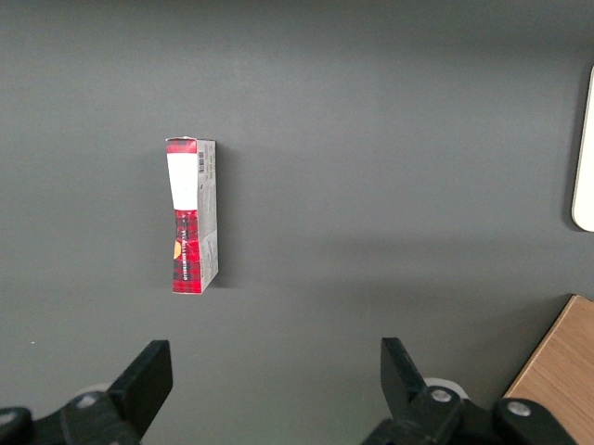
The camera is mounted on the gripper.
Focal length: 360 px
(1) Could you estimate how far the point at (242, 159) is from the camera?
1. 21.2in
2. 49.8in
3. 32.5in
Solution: 1
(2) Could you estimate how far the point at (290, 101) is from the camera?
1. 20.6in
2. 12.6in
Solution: 1
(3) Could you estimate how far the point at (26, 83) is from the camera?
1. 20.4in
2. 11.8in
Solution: 1
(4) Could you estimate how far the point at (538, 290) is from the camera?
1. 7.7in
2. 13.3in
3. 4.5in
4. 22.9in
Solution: 4
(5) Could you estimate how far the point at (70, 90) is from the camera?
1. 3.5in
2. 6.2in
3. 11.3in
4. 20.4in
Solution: 4
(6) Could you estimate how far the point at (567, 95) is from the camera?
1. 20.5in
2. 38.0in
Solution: 1
